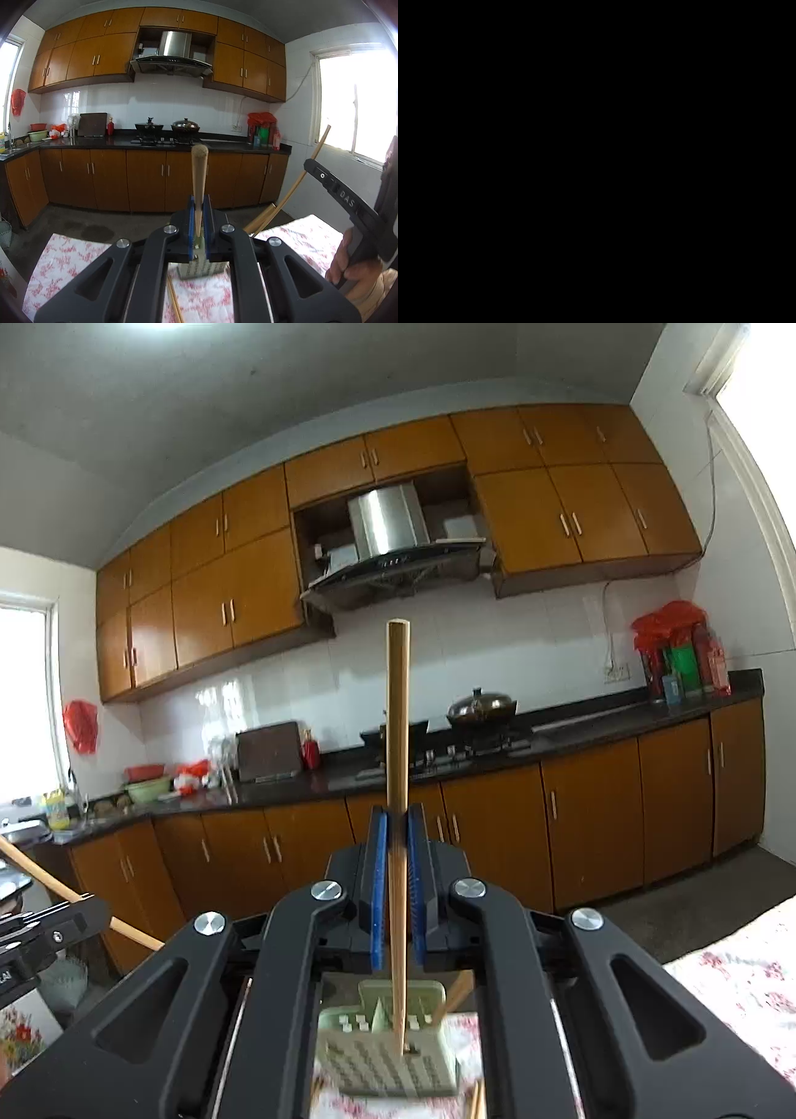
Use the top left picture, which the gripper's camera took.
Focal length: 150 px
Query: Guess how far point (197, 285) is from the lens.
Result: 1.0 ft
Query: What's the distance from my viewpoint to point (144, 179)?
Result: 4.6 ft
Query: Tell me the distance from the viewpoint to point (206, 101).
Result: 6.2 ft
Query: Looking at this photo, what's the depth of point (303, 126)?
Result: 5.1 ft
Query: Estimate depth: point (218, 199).
Result: 5.5 ft
Query: i need the depth for point (98, 173)
Result: 4.1 ft
